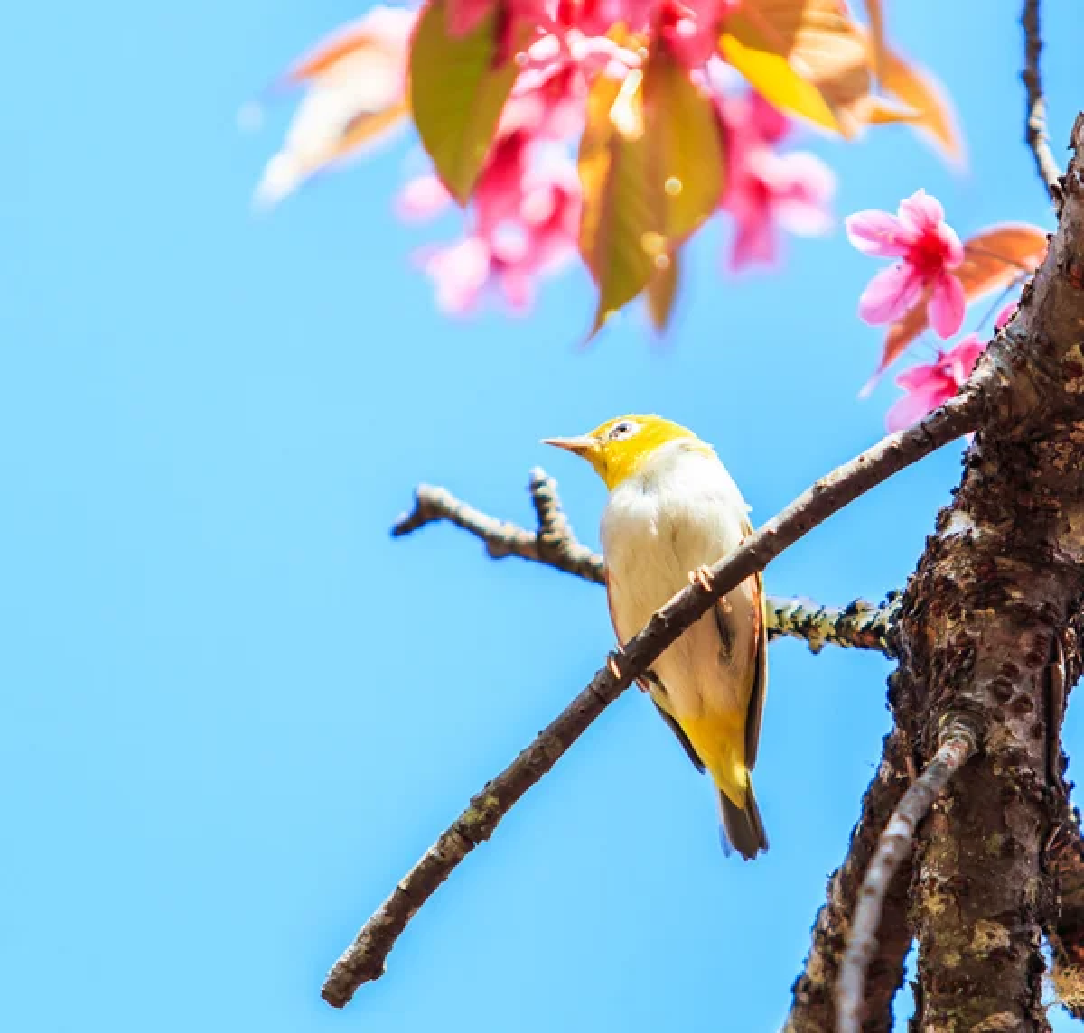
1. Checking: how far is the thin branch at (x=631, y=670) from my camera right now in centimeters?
54.6cm
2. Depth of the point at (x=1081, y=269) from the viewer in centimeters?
54.6cm
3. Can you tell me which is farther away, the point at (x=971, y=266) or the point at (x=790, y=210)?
The point at (x=971, y=266)
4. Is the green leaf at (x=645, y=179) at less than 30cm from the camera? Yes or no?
No
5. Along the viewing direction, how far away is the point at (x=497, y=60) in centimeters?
44.0cm
